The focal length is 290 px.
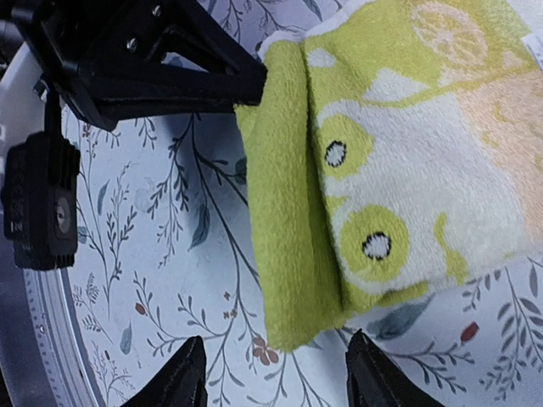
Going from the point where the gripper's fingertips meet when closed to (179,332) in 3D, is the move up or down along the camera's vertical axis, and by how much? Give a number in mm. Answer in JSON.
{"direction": "down", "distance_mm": 24}

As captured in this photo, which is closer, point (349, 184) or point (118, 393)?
point (349, 184)

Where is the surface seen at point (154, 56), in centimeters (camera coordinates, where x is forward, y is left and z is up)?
(11.6, 5.5, 6.8)

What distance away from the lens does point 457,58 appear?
0.095 metres

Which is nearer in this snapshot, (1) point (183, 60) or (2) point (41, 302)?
(1) point (183, 60)

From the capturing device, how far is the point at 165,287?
0.158m

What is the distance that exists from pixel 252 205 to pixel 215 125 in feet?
0.237

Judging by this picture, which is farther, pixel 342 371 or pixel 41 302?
pixel 41 302

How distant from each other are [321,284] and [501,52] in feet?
0.413

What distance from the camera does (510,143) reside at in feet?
0.276

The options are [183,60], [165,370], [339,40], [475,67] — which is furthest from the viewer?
[183,60]

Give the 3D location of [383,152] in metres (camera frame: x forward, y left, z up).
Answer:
(0.101, -0.041, 0.018)

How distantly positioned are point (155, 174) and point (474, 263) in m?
0.175

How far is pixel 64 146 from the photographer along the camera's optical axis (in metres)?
0.092

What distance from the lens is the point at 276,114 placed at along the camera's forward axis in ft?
0.350

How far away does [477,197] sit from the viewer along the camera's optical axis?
0.086 metres

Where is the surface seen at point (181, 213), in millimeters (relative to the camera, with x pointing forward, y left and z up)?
(158, 51, -7)

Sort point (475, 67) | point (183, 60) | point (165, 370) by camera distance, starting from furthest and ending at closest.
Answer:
point (183, 60) → point (475, 67) → point (165, 370)

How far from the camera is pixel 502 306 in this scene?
8.6 centimetres

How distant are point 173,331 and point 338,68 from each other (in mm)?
166

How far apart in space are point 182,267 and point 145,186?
0.060 metres

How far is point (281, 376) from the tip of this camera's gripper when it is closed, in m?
0.044

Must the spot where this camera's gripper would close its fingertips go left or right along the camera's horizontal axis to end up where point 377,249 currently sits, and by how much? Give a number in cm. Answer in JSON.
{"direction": "right", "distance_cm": 3.6}

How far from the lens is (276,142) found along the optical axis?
10.2cm

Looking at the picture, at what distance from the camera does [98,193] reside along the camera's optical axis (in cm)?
19.9

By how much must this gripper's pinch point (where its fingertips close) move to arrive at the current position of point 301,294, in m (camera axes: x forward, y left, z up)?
(-0.002, -0.008, 0.022)

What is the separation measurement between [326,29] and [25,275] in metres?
0.416
